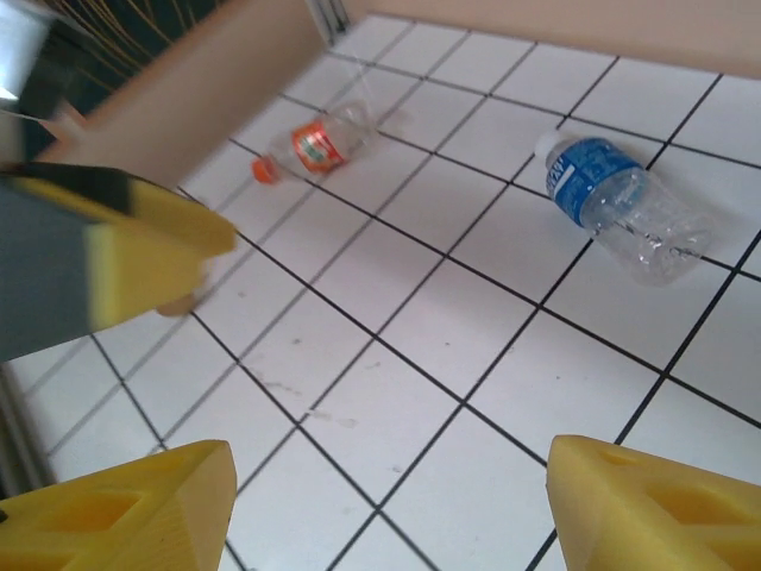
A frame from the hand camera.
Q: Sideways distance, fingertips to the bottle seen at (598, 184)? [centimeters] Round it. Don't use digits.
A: right by sixteen centimetres
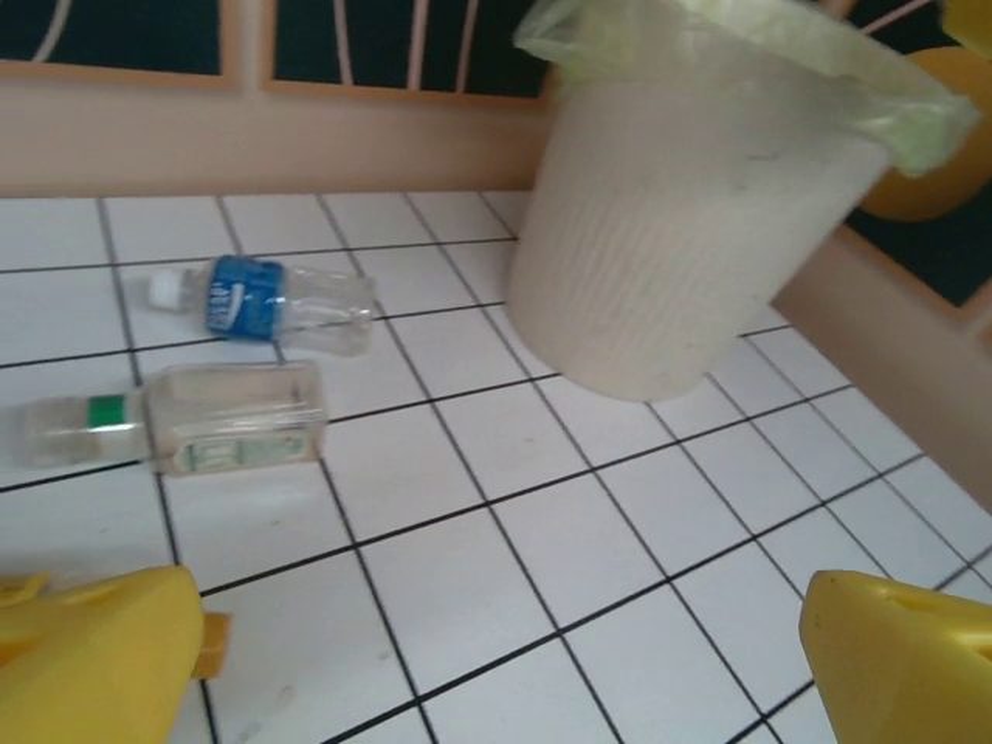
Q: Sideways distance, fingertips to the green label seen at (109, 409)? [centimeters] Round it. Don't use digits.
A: left by twenty-two centimetres
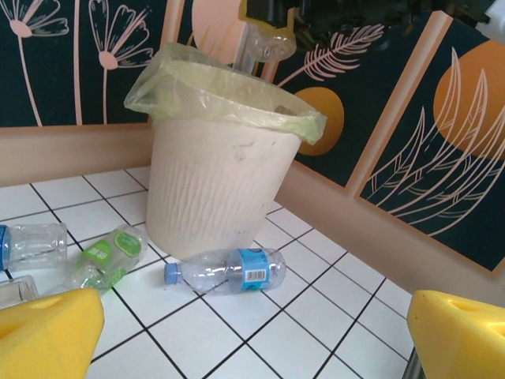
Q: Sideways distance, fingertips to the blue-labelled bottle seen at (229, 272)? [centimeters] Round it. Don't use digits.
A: left by four centimetres
